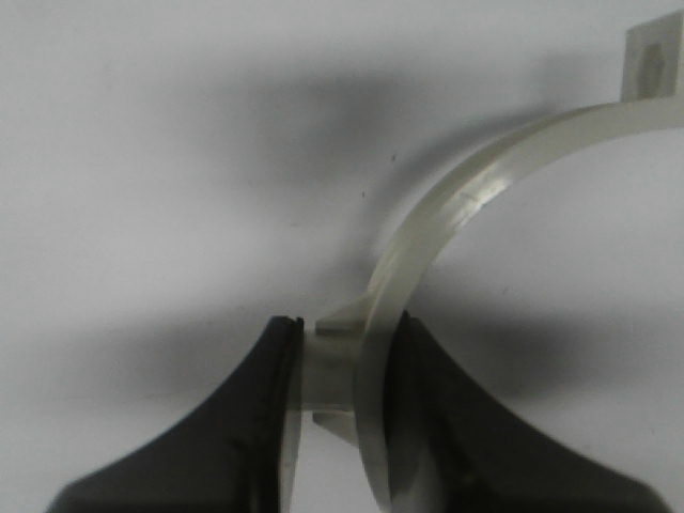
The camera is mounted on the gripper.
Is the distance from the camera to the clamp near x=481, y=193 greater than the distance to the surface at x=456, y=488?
yes
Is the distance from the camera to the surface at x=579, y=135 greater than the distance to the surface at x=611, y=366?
no
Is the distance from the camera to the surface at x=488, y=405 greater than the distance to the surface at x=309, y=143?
no
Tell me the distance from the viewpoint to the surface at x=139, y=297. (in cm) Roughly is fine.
15
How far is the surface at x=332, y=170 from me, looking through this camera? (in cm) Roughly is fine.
15
